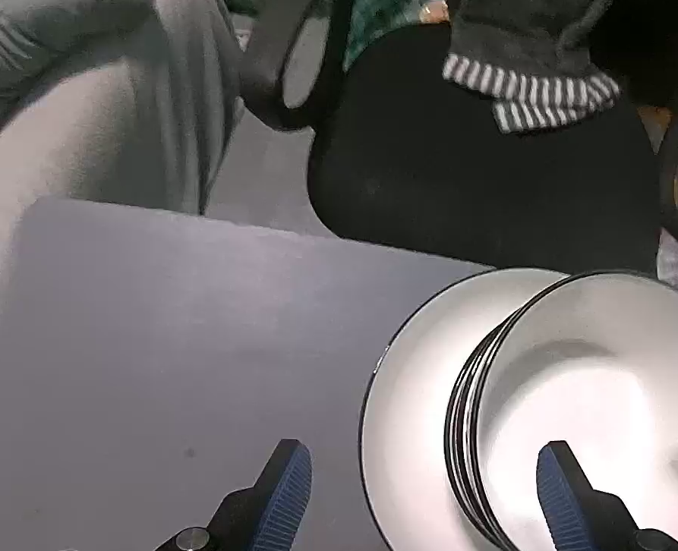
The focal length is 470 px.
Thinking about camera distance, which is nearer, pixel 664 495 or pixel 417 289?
pixel 664 495

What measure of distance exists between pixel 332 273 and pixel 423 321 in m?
0.078

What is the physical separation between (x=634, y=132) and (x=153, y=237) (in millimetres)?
620

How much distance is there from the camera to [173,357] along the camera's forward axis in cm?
24.9

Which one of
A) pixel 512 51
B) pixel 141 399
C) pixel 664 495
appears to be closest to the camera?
pixel 664 495

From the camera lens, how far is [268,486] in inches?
3.73

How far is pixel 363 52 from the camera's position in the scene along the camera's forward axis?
0.587m

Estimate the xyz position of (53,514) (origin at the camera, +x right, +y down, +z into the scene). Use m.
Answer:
(-0.183, 0.135, 0.218)

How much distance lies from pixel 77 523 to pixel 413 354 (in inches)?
8.75

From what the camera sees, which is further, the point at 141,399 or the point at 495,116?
the point at 495,116

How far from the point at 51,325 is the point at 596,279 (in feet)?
0.971

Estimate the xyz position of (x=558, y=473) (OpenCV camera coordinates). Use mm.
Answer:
(50, 46, 93)

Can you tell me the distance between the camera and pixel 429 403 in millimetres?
187

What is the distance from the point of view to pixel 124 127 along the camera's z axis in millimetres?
700

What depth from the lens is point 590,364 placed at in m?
0.157

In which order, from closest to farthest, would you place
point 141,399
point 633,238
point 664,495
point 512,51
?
point 664,495 → point 141,399 → point 633,238 → point 512,51

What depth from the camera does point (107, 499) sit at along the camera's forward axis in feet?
0.731

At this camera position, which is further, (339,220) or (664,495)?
(339,220)

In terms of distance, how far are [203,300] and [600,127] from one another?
562 mm

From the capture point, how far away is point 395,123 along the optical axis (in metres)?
0.546

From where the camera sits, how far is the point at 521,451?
0.516 feet

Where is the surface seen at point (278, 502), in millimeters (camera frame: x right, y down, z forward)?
(-15, 49, 93)

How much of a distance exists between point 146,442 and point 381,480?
0.140 metres
